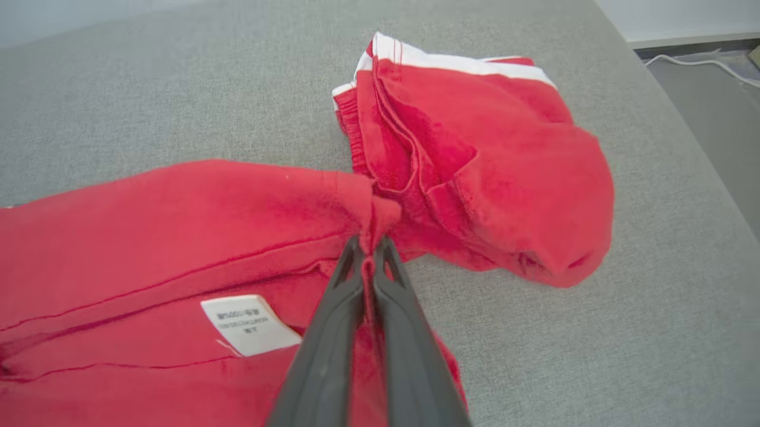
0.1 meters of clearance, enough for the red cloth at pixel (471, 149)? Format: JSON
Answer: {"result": false}
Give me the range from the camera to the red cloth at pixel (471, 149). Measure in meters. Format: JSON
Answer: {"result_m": 0.138}
